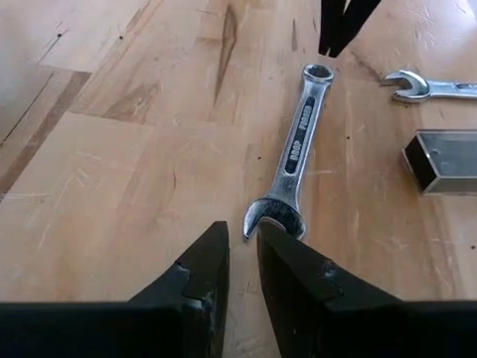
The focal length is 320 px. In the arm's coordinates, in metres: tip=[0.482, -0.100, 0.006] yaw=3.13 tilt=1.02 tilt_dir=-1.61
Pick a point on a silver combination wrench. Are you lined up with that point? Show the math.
Silver combination wrench: at (298, 139)
Going straight down, the gripper lands at: (241, 252)
Gap right in the picture ≈ 0.028 m
Gap up in the picture ≈ 0.052 m
Picture right, in the arm's axes = (cos(yaw), sin(yaw)) = (cos(3.13), sin(3.13)) = (-1.000, 0.012)
Picture up, in the arm's axes = (-sin(yaw), cos(yaw)) = (-0.012, -1.000)
Move = gap right × picture right + gap up × picture up = 0.028 × (-1.000, 0.012) + 0.052 × (-0.012, -1.000) = (-0.029, -0.052) m
Target = tip + move = (0.482, -0.100) + (-0.029, -0.052) = (0.453, -0.152) m
Length of the move = √((-0.029)² + (-0.052)²) = 0.060 m
Lined up (within 0.02 m)? 0.060 ≥ 0.02, so no
